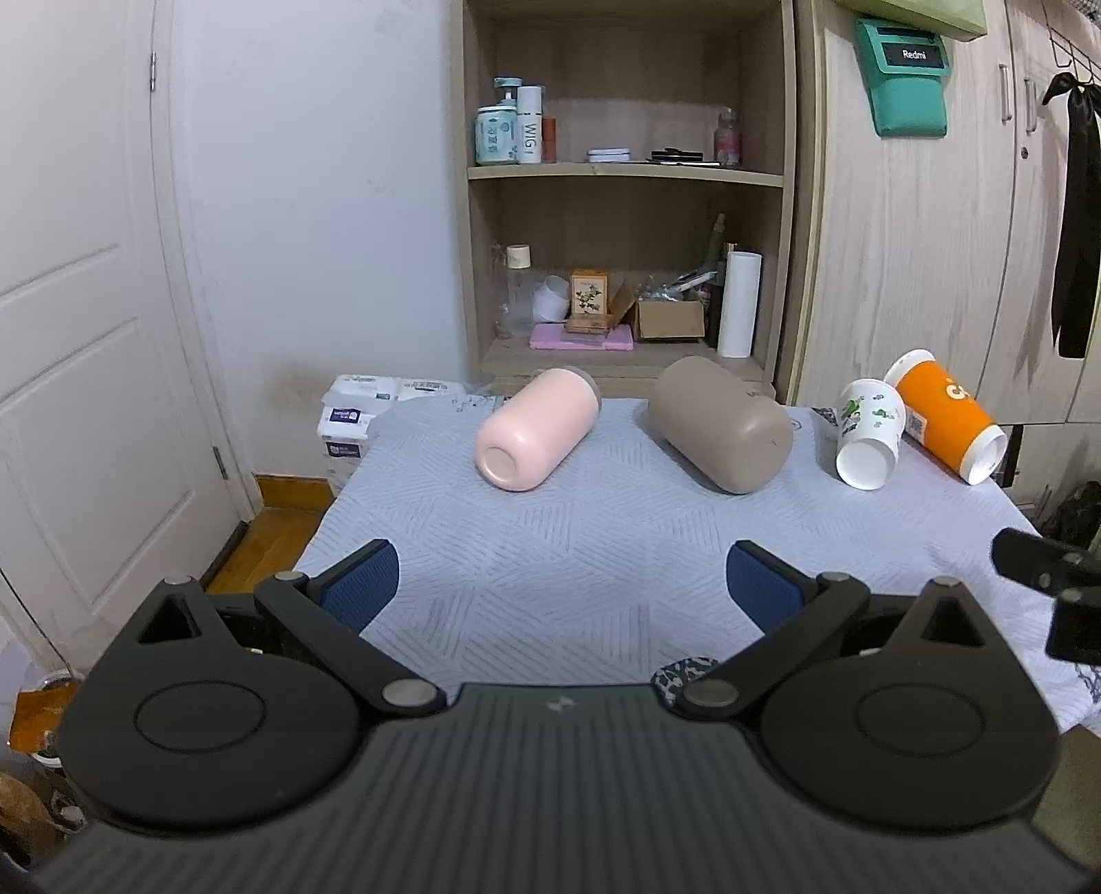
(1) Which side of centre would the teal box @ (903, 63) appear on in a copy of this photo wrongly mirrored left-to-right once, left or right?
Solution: left
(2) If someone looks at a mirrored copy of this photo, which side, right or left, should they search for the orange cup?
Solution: left
